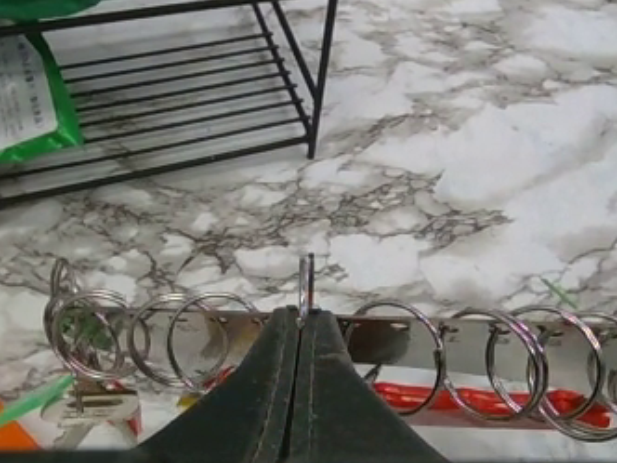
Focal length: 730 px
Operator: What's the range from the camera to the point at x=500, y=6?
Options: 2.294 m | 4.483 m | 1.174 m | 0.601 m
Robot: 0.601 m
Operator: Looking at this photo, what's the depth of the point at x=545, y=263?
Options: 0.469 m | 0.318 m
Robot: 0.469 m
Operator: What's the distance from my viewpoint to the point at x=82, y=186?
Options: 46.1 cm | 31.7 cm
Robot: 46.1 cm
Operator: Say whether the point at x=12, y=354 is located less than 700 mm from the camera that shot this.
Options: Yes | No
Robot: Yes
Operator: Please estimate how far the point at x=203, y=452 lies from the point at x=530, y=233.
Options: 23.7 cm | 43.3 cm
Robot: 43.3 cm
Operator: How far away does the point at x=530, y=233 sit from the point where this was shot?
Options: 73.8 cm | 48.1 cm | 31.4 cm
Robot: 48.1 cm
